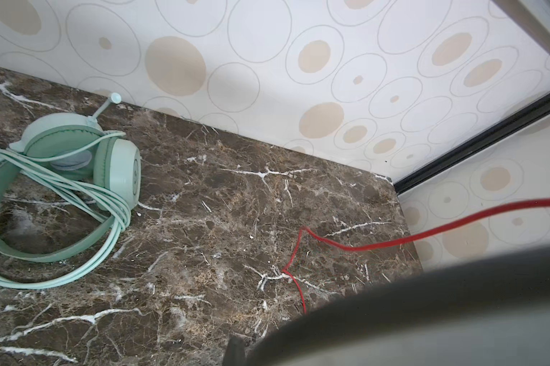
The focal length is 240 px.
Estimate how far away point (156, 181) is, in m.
0.436
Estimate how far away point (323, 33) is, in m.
0.402
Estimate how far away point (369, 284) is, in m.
0.569
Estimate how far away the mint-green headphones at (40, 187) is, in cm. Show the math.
Real size ≈ 18.3 cm
Opposite edges: (22, 134), (73, 280)
Size in pixels = √((73 − 22)² + (280 − 134)²) = 155 px
Distance from the camera = focal length × real size / size in pixels = 240 × 18.3 / 155 = 28.3 cm
